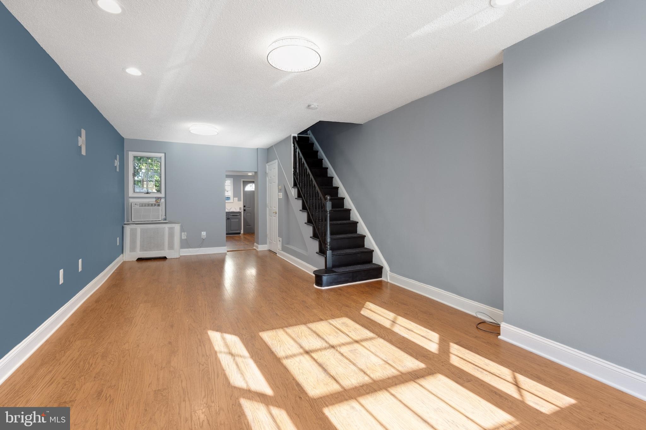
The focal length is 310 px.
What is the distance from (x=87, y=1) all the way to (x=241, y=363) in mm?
2528

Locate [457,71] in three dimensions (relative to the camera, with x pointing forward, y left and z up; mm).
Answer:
(2988, -1298, 1380)

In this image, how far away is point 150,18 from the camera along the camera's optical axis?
2096 millimetres

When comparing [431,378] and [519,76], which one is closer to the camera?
[431,378]

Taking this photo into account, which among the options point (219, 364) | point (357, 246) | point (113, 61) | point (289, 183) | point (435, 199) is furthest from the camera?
point (289, 183)

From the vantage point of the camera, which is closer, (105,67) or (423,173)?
(105,67)

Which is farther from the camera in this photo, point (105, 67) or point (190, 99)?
point (190, 99)

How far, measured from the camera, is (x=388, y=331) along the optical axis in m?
2.72

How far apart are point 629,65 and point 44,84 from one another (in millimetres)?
4212

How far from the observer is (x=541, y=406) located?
1.70m

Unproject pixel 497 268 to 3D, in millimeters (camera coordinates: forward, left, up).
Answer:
(2883, -1624, -499)

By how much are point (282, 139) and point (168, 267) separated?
321 cm

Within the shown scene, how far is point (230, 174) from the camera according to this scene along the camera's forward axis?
11.1 meters

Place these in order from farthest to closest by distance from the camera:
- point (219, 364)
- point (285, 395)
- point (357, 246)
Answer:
point (357, 246), point (219, 364), point (285, 395)

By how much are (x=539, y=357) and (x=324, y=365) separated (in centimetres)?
158

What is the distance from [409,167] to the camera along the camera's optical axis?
3.97m

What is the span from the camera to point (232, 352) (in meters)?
2.32

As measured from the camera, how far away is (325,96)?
3684 millimetres

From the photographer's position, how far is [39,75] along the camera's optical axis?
2480 millimetres

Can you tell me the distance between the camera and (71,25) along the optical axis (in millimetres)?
2195

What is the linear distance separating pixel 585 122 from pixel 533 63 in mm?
623

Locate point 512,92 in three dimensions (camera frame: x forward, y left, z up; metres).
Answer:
(2.50, -1.53, 0.99)

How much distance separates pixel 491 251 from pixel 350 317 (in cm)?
148
